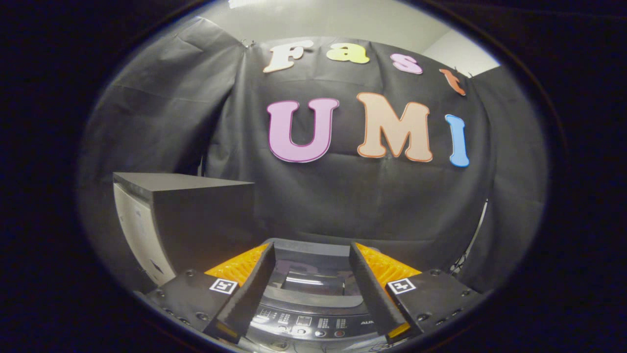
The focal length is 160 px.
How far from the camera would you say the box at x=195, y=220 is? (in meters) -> 0.196 meters
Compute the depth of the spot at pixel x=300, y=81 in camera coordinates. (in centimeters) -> 55.3 centimeters
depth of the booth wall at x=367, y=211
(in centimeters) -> 54.7 centimeters
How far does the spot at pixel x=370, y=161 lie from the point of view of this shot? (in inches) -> 21.2 inches
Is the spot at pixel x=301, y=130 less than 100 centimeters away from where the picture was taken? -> yes
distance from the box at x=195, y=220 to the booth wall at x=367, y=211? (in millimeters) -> 517 millimeters
